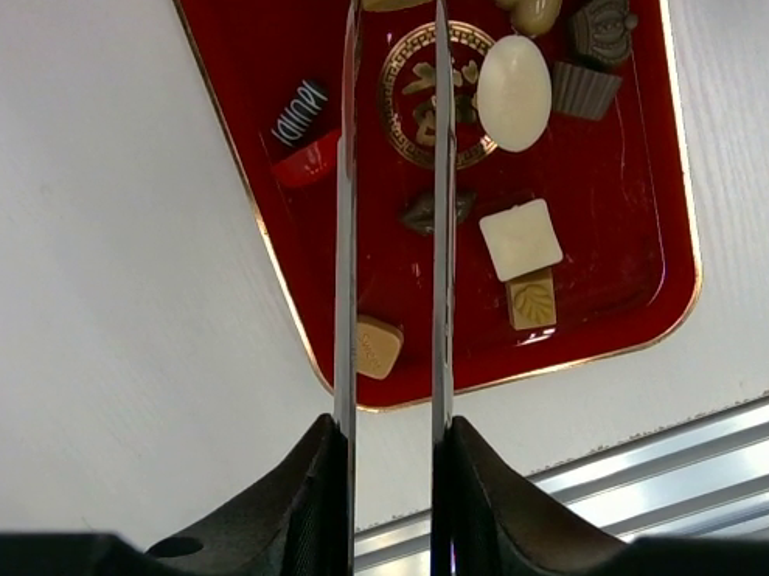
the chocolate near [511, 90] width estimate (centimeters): 2.7
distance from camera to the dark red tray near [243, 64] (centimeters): 24.0
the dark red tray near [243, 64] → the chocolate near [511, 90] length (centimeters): 10.6
